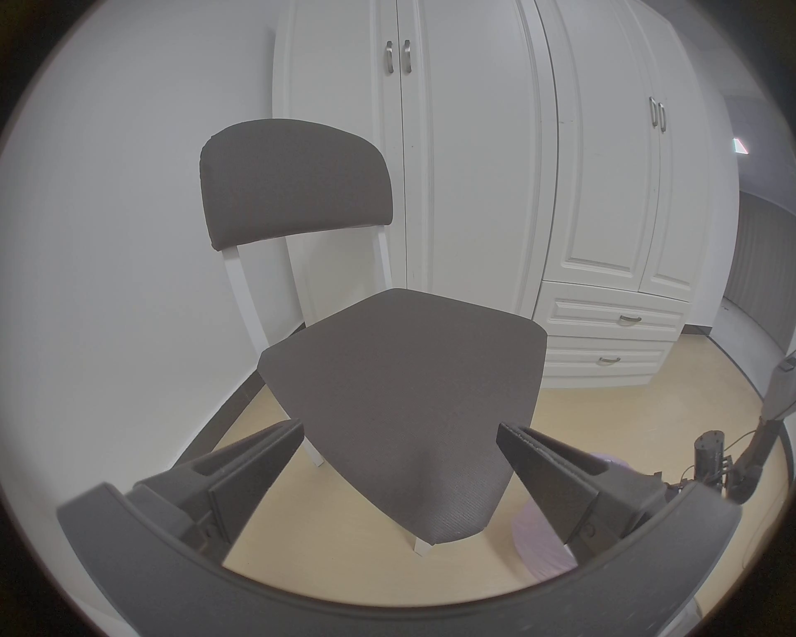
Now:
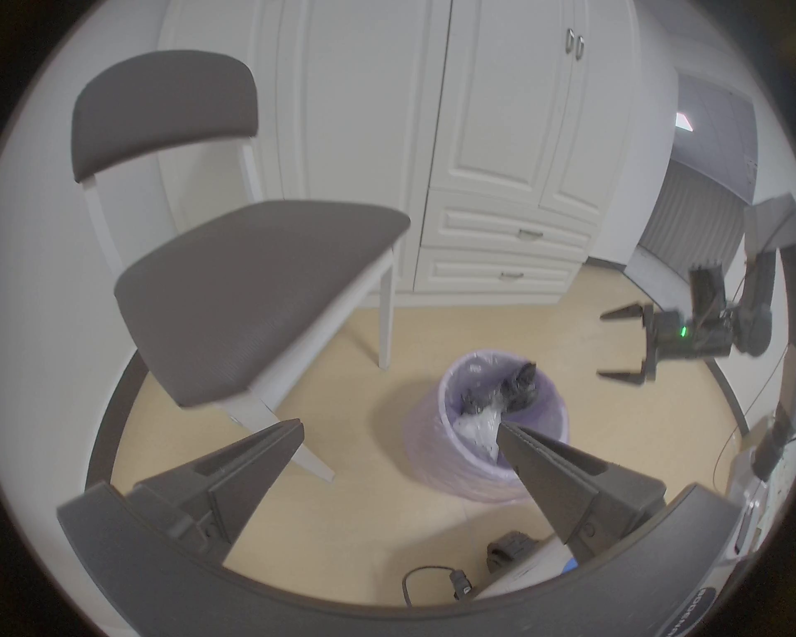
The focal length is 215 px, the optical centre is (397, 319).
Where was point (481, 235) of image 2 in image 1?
[585, 323]
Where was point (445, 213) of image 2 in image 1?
[555, 303]
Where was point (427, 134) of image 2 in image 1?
[543, 230]
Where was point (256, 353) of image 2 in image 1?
[492, 501]
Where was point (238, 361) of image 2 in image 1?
[482, 510]
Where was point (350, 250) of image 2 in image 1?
[524, 388]
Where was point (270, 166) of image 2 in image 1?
[396, 252]
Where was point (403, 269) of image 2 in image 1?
hidden
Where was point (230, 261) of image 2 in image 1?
[420, 389]
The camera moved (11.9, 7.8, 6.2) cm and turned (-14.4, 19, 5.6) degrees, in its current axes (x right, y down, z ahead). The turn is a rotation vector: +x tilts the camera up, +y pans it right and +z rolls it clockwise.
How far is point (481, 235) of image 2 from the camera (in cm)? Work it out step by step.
In image 1: (585, 323)
Lens distortion: too large to triangulate
Estimated depth ≈ 65.3 cm
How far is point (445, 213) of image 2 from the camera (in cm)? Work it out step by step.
In image 1: (555, 303)
Lens distortion: too large to triangulate
Estimated depth ≈ 59.4 cm
